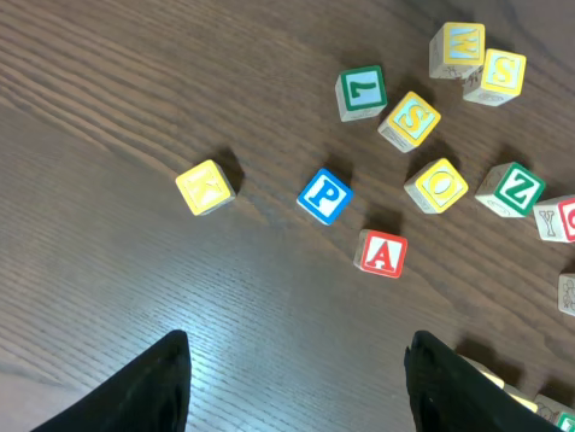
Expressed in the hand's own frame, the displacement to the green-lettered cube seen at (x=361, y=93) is 4.7 cm to the right, 2.7 cm up and 21.7 cm forward.
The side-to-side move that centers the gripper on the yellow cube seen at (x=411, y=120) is 8.3 cm to the right.
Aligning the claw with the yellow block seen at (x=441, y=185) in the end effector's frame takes 10.4 cm to the right and 3.1 cm down.
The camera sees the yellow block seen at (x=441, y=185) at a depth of 27.9 cm.
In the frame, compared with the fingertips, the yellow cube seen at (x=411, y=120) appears higher.
